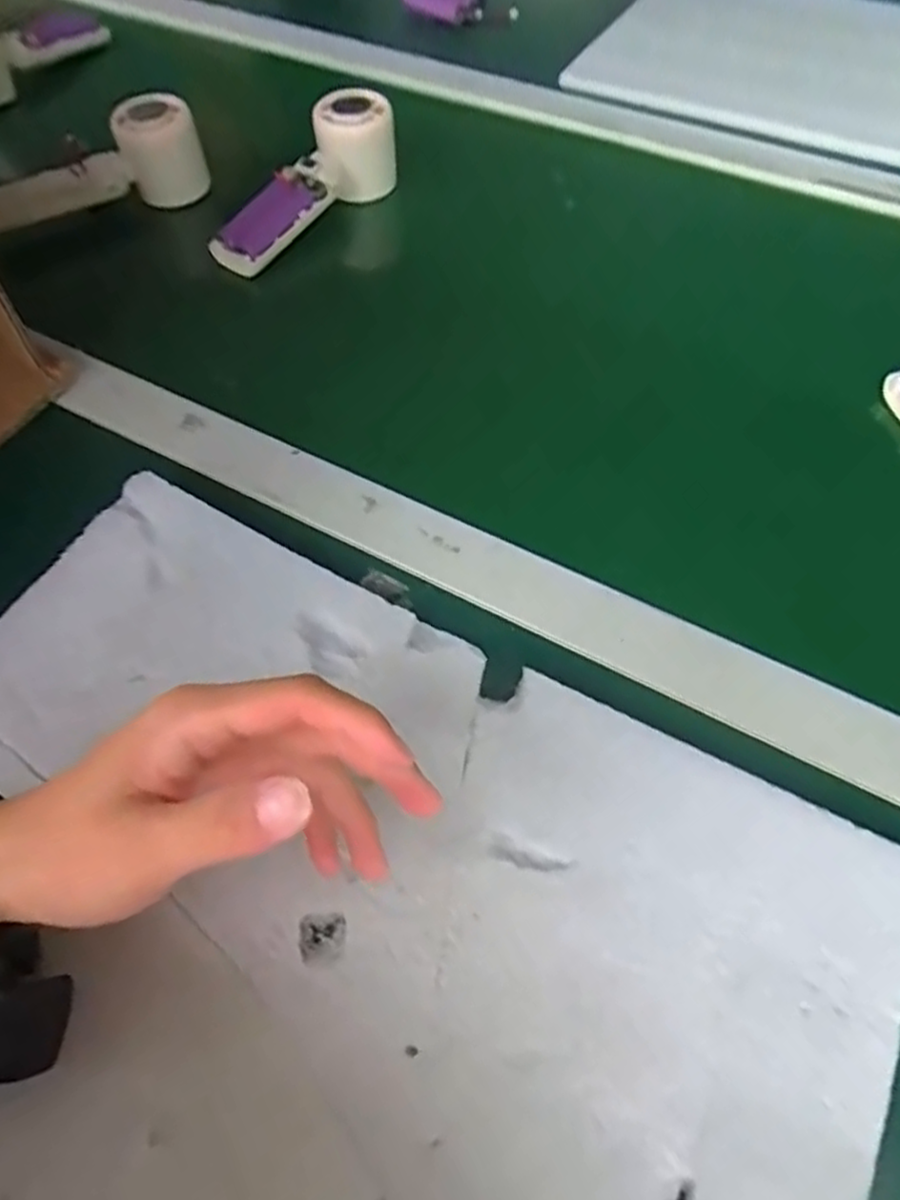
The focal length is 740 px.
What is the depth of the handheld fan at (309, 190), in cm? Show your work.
Edge pixels: (385, 96), (244, 278)
Real span ~ 16.4 cm
Span in the image = sqrt((385 - 244)**2 + (278 - 96)**2) = 230 px
Depth = focal length * real span / span in the image = 740 * 16.4 / 230 = 52.8 cm
